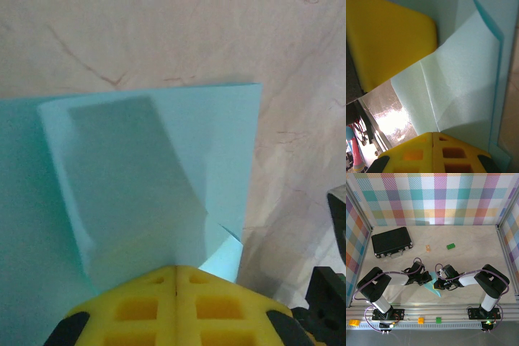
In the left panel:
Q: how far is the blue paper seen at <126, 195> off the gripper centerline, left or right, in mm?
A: 13 millimetres left.
